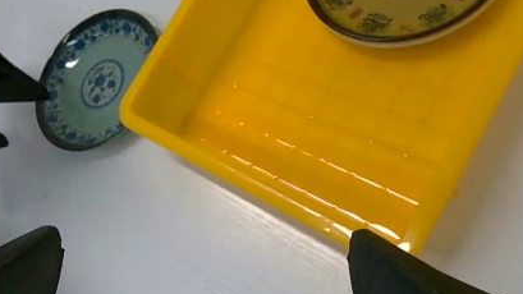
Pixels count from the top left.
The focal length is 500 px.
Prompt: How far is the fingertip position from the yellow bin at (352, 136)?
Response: 25 cm

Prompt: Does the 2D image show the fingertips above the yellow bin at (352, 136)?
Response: no

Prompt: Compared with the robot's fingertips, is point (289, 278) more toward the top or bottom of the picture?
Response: bottom

